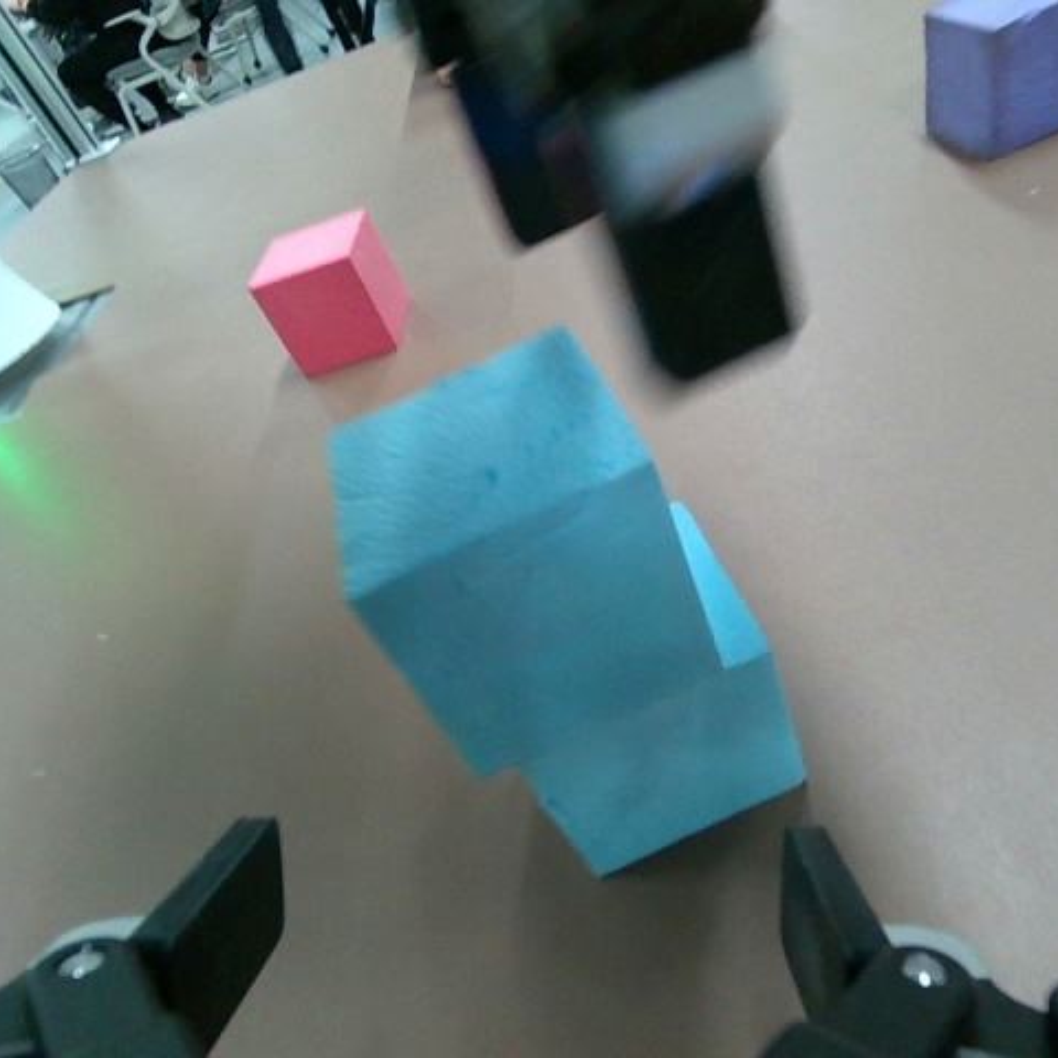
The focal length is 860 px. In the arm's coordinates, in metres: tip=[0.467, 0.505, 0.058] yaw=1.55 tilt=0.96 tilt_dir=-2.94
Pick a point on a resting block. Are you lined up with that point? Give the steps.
Resting block: at (1015, 65)
Going straight down, the gripper lands at: (641, 973)
Gap right in the picture ≈ 0.216 m
Gap up in the picture ≈ 0.358 m
Picture right, in the arm's axes = (cos(yaw), sin(yaw)) = (cos(1.55), sin(1.55)) = (0.021, 1.000)
Picture up, in the arm's axes = (-sin(yaw), cos(yaw)) = (-1.000, 0.021)
Move = gap right × picture right + gap up × picture up = 0.216 × (0.021, 1.000) + 0.358 × (-1.000, 0.021) = (-0.353, 0.224) m
Goal = tip + move = (0.467, 0.505) + (-0.353, 0.224) = (0.114, 0.729) m
Distance to move = √((-0.353)² + 0.224²) = 0.418 m
Lined up (within 0.02 m)? 0.418 ≥ 0.02, so no
